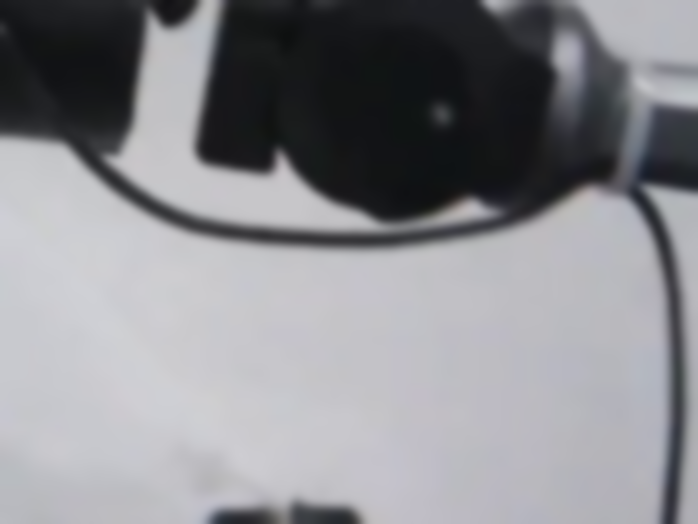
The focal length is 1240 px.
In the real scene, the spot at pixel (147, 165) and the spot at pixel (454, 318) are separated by 8.3 inches, point to point.
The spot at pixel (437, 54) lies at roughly 12.5 inches from the camera.
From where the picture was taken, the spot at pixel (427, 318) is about 28.4 inches away.
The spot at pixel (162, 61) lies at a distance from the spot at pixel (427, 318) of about 8.8 inches.
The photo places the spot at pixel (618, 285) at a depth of 27.2 inches.
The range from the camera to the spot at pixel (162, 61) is 29.7 inches.
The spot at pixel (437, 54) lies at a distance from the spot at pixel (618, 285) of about 15.7 inches.
